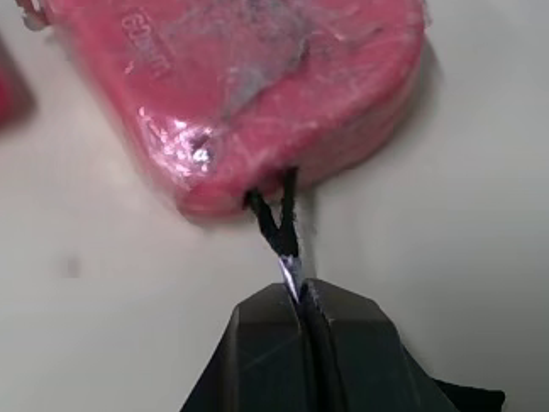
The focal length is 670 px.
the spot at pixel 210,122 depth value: 10cm
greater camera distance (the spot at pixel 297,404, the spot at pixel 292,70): the spot at pixel 292,70
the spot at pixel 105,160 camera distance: 11cm
